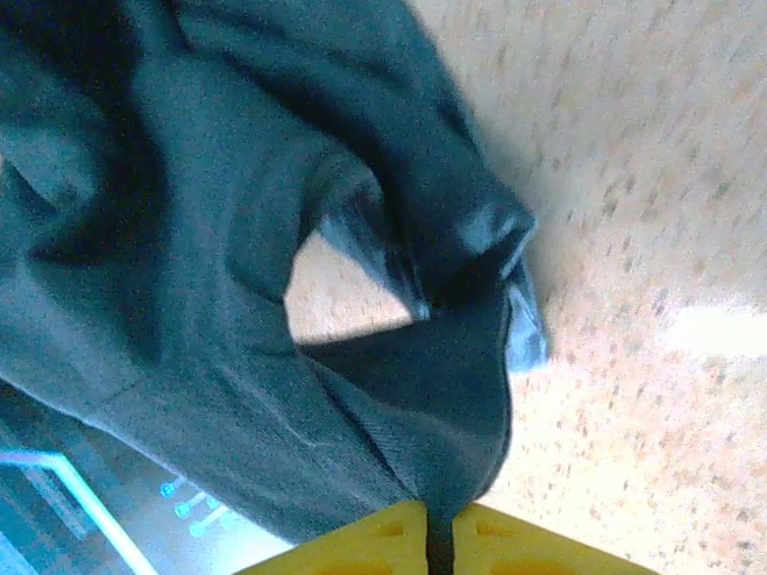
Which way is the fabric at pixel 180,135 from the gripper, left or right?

left

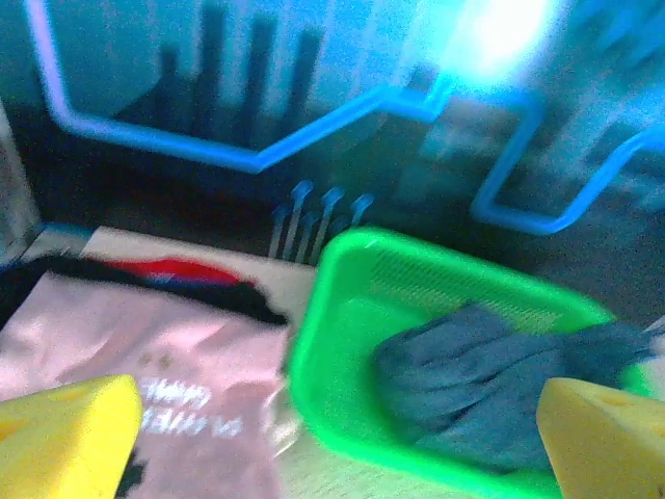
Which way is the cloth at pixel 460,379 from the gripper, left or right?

right

